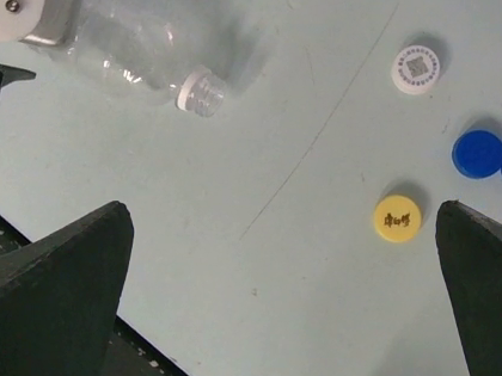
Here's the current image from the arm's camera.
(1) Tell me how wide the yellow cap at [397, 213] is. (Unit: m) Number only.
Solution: 0.029
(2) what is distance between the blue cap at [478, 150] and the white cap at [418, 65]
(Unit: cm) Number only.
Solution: 6.5
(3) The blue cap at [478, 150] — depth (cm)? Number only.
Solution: 31.6
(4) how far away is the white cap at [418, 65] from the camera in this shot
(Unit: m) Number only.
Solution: 0.324
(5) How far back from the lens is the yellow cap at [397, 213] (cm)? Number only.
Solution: 31.8
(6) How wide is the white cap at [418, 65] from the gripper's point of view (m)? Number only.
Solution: 0.030
